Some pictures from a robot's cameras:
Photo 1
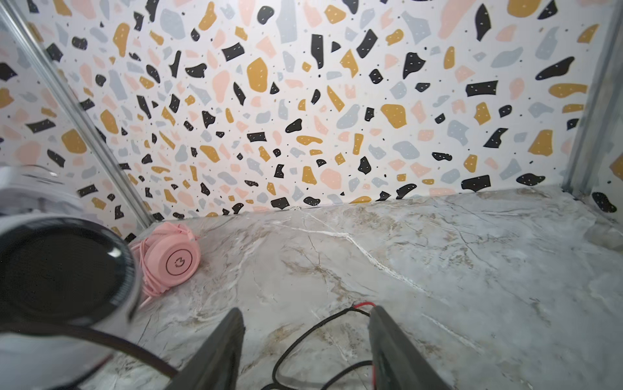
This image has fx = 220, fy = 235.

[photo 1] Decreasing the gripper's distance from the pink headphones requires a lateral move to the left.
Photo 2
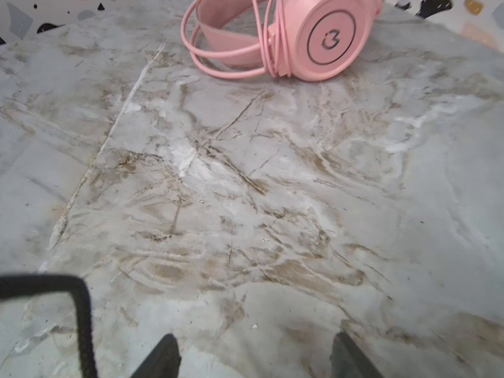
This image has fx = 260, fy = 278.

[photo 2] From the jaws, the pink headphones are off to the right as seen in the photo.
